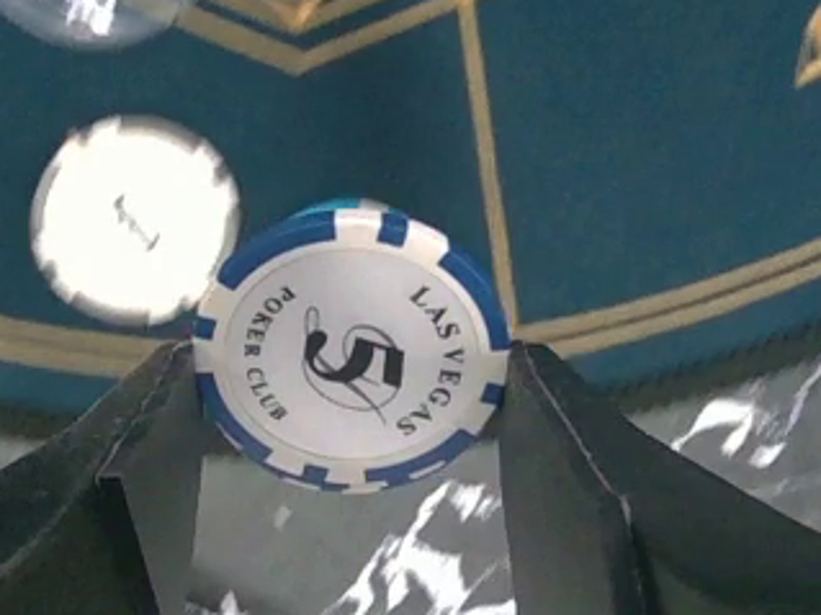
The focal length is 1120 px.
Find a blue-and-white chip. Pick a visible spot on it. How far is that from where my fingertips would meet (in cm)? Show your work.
Where the fingertips would meet: at (355, 363), depth ~ 14.9 cm
Blue-and-white chip: at (348, 325), depth ~ 13.8 cm
Forward = object depth - fingertip depth = 13.8 - 14.9 = -1.1 cm
Right of the fingertips ~ -0.1 cm
Down from the fingertips ~ -0.6 cm
Straight-line distance = sqrt(forward**2 + right**2 + down**2) = sqrt((-1.1)**2 + (-0.1)**2 + (-0.6)**2) = 1.3 cm
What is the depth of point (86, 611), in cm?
8.3
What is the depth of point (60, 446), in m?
0.10
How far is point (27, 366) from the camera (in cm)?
23.0
